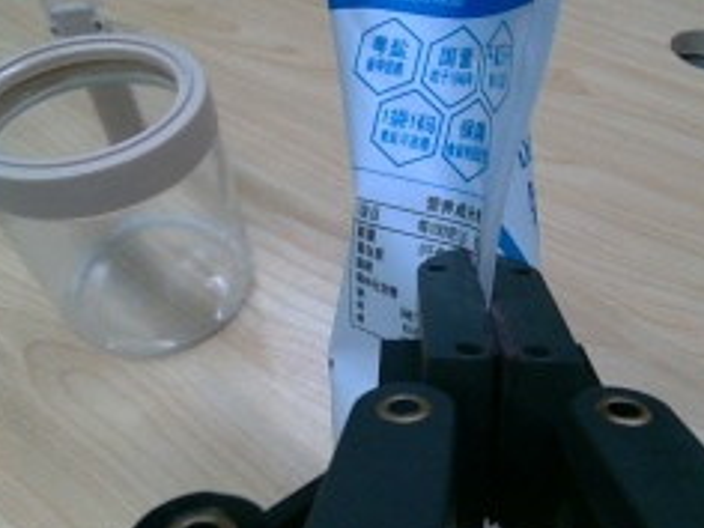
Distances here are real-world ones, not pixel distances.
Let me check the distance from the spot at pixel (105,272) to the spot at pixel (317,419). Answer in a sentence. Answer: That's roughly 9 cm.
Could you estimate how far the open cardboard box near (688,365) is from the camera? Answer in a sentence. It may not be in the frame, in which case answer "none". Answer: none
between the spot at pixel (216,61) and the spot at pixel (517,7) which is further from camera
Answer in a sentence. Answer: The spot at pixel (216,61) is farther.
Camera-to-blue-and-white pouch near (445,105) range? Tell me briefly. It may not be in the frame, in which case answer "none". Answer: Estimated at 12 cm.
